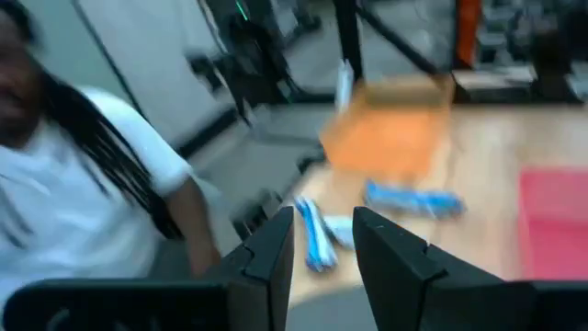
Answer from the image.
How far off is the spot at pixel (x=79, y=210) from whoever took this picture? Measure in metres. Around 0.569 metres
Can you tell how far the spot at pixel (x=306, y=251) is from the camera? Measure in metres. Around 0.399 metres
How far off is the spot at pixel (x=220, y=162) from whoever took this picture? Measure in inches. Around 95.6 inches
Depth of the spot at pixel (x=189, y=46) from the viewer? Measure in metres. Around 2.327 metres
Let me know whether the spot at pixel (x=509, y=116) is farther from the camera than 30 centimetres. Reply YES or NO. YES
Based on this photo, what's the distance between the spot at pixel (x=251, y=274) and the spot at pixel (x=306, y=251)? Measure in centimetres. Around 35.3 centimetres
